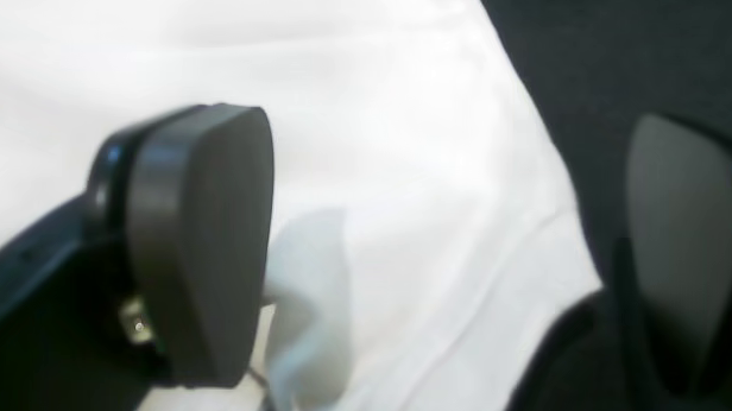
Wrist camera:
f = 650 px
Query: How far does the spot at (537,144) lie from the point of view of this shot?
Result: 6.7 inches
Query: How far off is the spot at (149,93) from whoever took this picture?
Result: 7.4 inches
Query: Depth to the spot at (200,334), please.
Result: 3.3 inches
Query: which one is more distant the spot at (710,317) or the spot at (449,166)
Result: the spot at (449,166)
